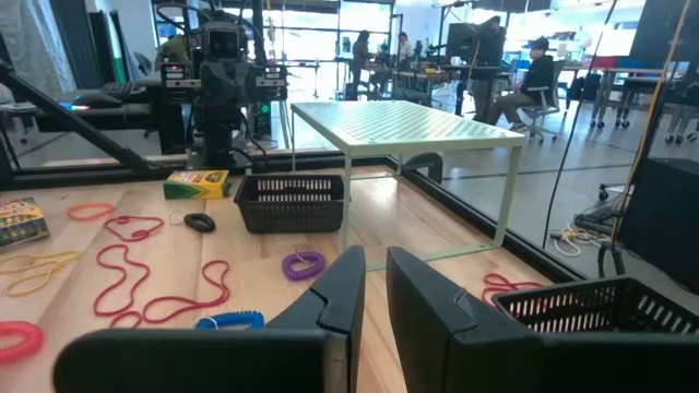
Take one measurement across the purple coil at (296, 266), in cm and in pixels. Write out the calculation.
True span ≈ 5.0 cm
Opposite edges: (282, 269), (324, 261)
Span in the image = sqrt((324 - 282)^2 + (269 - 261)^2) = 43 px
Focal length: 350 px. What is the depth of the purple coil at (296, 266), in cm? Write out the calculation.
Distance = focal length * true span / span in the image = 350 * 5.0 / 43 = 40.7 cm
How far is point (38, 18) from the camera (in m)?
2.77
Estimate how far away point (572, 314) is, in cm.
31.6
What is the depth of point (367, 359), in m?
0.30
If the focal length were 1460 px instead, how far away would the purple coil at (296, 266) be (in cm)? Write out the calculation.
Distance = focal length * true span / span in the image = 1460 * 5.0 / 43 = 169.8 cm
